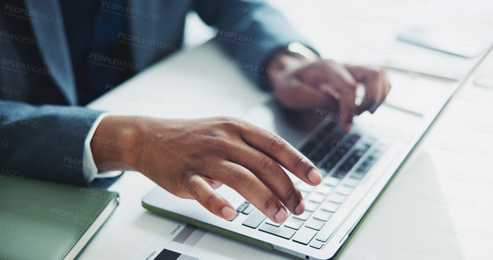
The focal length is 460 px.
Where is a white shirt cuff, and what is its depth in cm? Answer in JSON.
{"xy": [89, 158], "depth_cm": 53.0}
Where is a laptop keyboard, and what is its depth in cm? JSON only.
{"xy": [328, 192], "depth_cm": 49.7}
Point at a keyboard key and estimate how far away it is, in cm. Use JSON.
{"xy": [278, 231], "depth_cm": 44.9}
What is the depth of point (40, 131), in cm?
53.9
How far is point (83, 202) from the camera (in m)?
0.49
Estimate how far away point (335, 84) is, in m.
0.67
